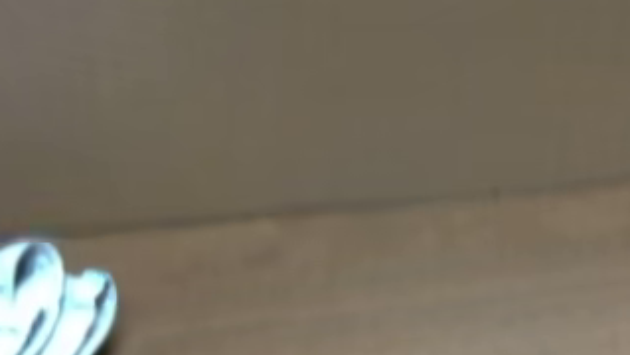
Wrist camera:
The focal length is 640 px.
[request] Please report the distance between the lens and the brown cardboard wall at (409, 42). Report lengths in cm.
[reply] 57.5 centimeters.
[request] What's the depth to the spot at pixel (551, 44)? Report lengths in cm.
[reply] 57.4 centimeters.
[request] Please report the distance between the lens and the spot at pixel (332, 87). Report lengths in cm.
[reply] 60.0 centimeters.
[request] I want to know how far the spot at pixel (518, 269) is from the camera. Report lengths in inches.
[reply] 21.6 inches.
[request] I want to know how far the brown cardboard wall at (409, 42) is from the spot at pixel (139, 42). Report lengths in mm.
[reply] 231 millimeters.
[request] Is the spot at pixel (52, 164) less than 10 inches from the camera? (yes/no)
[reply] No.
